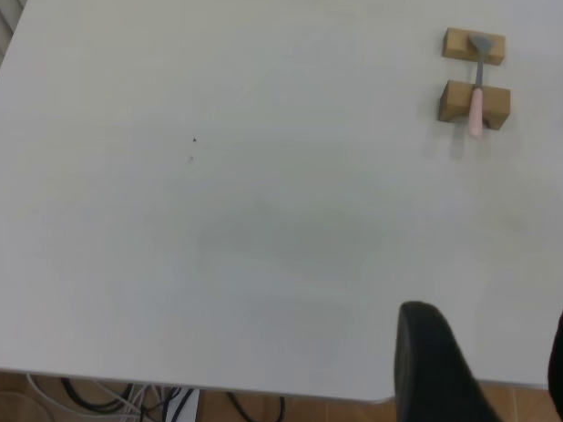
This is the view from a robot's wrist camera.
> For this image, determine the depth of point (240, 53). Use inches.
approximately 23.1 inches
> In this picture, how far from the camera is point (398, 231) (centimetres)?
approximately 50.1 centimetres
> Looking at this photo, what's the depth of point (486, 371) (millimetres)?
approximately 449 millimetres
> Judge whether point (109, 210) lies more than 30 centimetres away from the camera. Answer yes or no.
yes
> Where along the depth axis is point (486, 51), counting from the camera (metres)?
approximately 0.565 metres
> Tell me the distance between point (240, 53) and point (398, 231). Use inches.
approximately 9.8 inches
